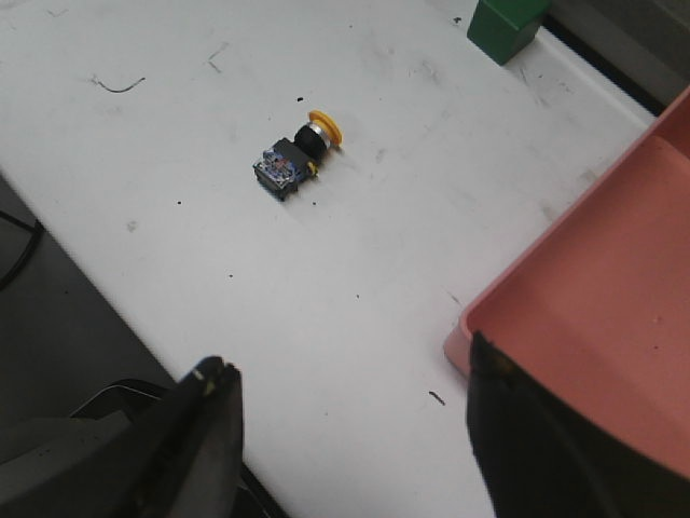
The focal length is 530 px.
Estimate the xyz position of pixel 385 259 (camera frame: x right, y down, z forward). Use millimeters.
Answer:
(37, 11, 453)

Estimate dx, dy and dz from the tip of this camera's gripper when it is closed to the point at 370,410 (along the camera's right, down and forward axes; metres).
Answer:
(0.019, 0.095, 0.295)

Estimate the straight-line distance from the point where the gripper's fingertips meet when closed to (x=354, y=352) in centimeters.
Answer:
31.4

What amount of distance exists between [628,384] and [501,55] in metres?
0.311

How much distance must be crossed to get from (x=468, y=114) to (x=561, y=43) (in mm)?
126

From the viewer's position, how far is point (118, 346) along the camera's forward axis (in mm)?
1134

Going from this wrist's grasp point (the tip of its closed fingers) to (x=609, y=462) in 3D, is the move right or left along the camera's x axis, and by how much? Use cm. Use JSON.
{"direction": "right", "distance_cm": 3.2}

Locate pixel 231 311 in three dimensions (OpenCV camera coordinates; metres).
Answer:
(-0.090, 0.053, 0.432)

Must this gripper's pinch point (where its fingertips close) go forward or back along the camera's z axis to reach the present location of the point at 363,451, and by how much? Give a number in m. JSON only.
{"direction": "forward", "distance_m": 0.285}

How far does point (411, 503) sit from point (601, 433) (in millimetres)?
352

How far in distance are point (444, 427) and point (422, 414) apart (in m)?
0.019

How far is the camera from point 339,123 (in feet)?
1.622

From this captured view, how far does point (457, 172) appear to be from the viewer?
0.482 m

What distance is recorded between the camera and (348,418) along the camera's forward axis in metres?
0.409

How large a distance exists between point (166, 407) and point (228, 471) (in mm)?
23

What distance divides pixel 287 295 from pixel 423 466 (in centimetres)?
16.8

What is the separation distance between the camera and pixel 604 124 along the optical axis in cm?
50.1

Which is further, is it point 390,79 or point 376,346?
point 390,79

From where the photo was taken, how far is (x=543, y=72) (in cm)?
51.8

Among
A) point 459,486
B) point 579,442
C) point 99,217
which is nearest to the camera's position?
point 579,442

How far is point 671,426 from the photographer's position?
41.1 cm

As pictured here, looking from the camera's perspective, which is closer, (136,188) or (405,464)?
(405,464)

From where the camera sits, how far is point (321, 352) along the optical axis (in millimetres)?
424

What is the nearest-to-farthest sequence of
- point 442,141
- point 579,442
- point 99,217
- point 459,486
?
point 579,442 < point 459,486 < point 99,217 < point 442,141

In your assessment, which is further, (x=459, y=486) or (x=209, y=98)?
(x=209, y=98)

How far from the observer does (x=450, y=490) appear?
0.395 m

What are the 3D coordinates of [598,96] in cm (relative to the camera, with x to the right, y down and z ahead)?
(24.5, -14.3, 51.1)
